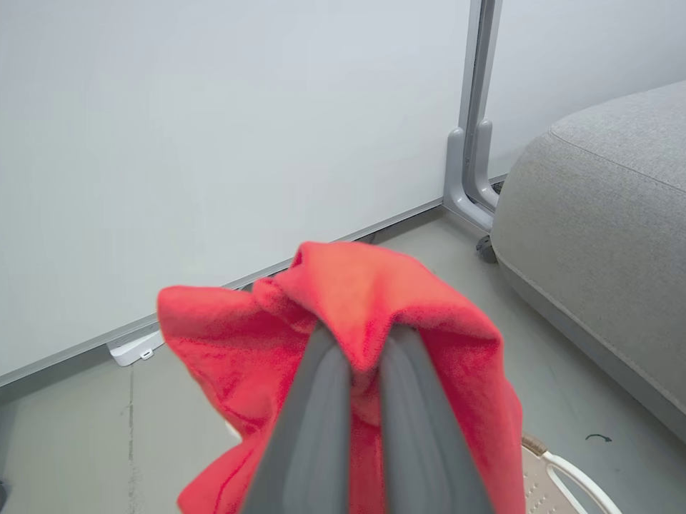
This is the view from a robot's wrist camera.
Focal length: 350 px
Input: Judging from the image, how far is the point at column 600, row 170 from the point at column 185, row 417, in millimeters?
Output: 687 mm
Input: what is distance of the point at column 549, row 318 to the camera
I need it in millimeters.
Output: 535 mm
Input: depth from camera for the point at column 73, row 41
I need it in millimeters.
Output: 390 mm
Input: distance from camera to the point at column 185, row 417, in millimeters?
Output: 572 mm
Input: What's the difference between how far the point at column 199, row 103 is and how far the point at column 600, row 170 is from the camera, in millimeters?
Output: 98 mm
